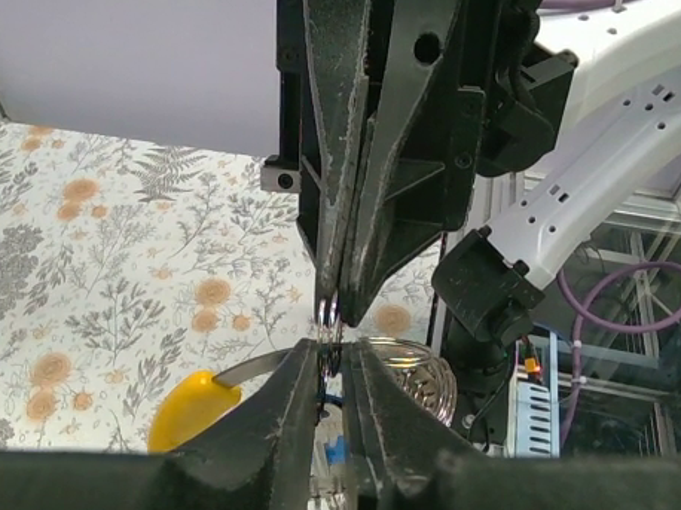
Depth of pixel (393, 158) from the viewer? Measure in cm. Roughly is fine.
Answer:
Approx. 15 cm
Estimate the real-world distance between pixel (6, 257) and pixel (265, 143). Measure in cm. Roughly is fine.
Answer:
Approx. 38 cm
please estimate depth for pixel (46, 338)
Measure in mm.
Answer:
Approx. 605 mm
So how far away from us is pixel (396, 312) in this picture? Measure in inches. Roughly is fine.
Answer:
Approx. 25 in
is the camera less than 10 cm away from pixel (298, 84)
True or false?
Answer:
False
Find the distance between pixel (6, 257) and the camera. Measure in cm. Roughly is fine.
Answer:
Approx. 68 cm
